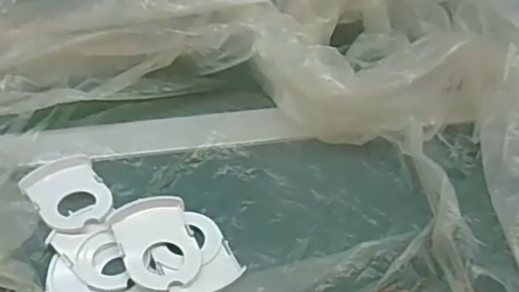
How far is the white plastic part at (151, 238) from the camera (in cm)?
44.4
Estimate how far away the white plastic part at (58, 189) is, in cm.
47.2
